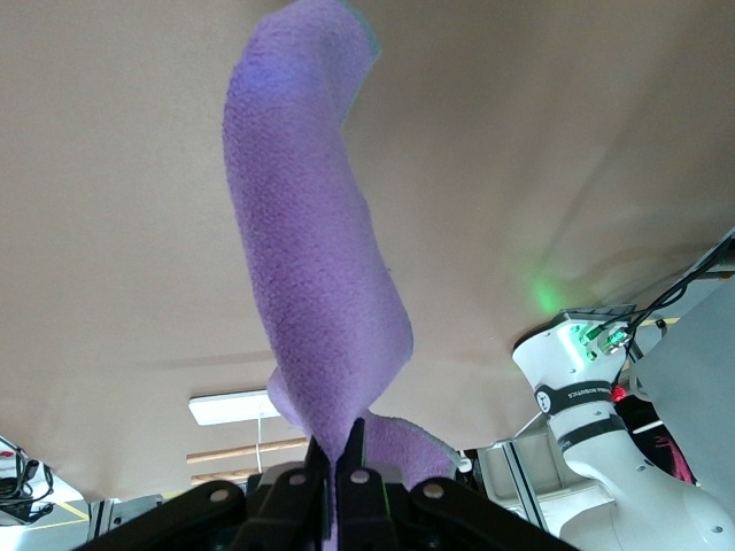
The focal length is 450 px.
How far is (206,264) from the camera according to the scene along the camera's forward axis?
1.718ft

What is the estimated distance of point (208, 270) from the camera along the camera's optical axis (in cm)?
53.1

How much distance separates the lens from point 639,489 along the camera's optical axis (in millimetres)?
614

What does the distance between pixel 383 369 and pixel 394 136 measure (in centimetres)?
33.0

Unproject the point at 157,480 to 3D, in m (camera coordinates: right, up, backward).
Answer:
(-0.508, -0.486, -1.053)

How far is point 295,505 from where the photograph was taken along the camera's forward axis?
105mm

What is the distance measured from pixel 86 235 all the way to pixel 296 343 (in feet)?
1.446

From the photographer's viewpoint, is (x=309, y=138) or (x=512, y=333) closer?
(x=309, y=138)

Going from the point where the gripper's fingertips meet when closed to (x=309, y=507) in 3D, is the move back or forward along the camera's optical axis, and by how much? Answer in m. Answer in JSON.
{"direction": "back", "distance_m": 0.059}

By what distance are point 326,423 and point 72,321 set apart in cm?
56.9

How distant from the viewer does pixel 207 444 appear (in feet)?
3.067

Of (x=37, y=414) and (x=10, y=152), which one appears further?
(x=37, y=414)

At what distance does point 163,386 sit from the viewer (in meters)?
0.723

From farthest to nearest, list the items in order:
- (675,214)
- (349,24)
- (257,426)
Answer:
(257,426)
(675,214)
(349,24)

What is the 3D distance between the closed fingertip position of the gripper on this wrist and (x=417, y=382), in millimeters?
733

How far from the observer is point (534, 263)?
0.630m

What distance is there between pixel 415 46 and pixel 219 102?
17.1cm

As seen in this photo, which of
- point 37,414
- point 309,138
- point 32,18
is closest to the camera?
point 309,138

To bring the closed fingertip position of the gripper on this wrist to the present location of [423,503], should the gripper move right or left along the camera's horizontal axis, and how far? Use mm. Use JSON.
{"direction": "right", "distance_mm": 23}

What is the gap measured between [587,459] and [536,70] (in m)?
0.564

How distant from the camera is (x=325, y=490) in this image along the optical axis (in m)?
0.125

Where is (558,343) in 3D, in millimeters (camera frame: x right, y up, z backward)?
(320, -113, -752)

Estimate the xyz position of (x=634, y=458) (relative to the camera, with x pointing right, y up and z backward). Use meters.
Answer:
(0.387, -0.266, -0.645)

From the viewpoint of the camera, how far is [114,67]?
34.2cm

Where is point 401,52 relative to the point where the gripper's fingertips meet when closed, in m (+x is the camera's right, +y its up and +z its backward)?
(0.037, 0.248, -0.205)

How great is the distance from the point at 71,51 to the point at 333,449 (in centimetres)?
36.3

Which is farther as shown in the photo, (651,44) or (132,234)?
(132,234)
